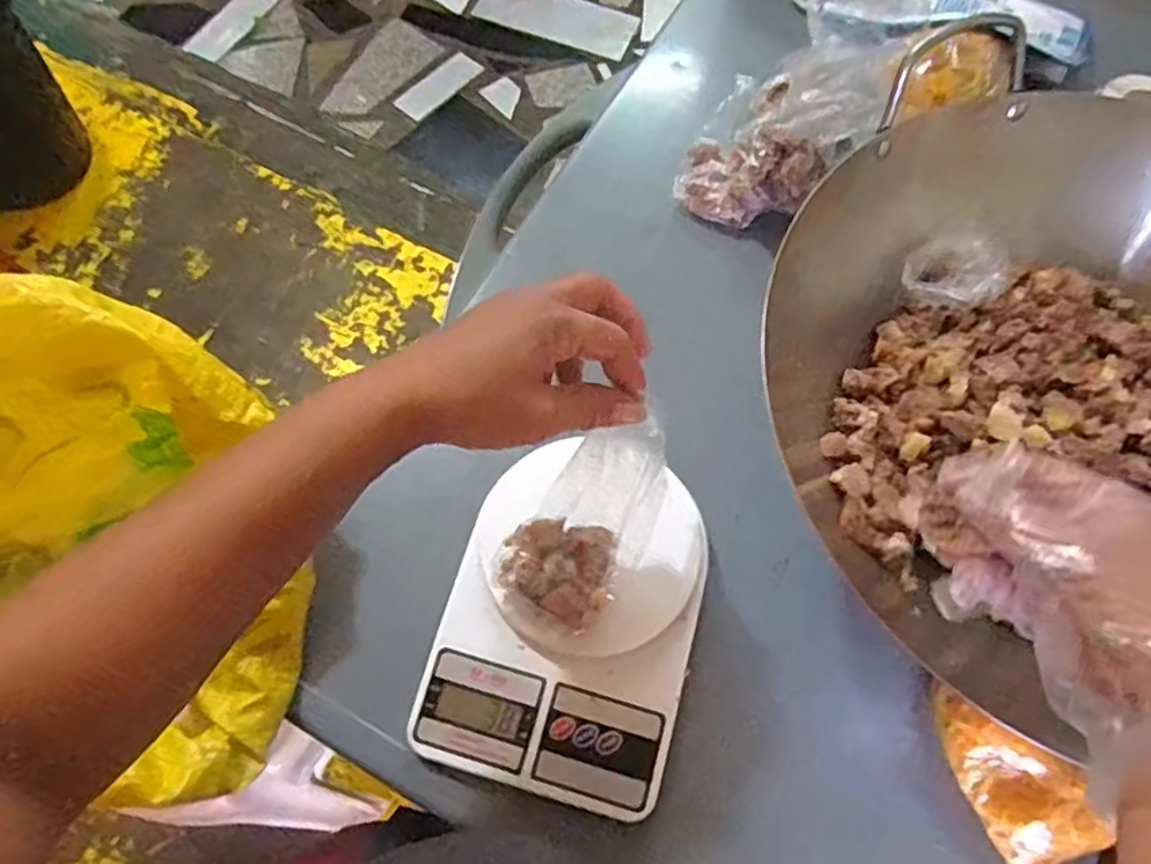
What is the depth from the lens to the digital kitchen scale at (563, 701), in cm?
46.8
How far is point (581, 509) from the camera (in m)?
0.422
